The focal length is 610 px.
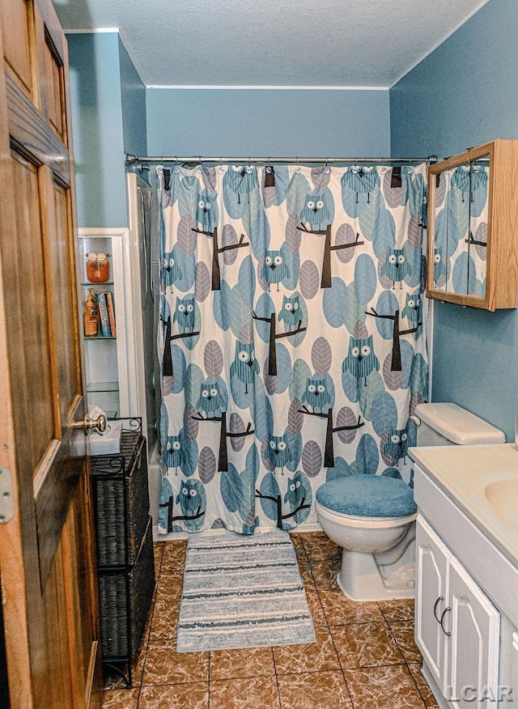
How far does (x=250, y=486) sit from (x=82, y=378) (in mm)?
1688

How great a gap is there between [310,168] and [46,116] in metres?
1.84

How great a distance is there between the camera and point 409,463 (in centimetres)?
321

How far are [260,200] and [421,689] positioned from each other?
2.19m

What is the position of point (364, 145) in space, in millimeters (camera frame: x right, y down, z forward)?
(629, -1246, 3607)

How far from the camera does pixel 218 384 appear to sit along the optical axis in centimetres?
311

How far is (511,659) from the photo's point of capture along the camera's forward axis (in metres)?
1.43

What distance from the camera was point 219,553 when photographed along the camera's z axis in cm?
306

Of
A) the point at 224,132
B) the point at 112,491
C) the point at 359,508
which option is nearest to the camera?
the point at 112,491

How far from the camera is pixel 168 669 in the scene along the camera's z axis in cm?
223

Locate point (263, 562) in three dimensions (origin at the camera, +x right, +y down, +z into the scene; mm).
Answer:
(22, 1014, 2959)

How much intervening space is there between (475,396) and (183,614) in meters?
1.54

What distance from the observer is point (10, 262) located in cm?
95

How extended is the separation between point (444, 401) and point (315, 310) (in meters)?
0.78

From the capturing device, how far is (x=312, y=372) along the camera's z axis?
313 centimetres

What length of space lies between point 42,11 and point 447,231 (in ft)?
6.02

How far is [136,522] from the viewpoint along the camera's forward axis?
2.20 meters

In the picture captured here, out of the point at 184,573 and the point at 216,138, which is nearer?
the point at 184,573

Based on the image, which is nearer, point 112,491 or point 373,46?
point 112,491

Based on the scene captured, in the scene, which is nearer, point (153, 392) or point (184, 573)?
point (184, 573)

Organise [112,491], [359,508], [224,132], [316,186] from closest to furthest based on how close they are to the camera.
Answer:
[112,491] < [359,508] < [316,186] < [224,132]

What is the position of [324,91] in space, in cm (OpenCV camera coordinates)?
(38, -153, 354)

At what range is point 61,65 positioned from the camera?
1.55 metres
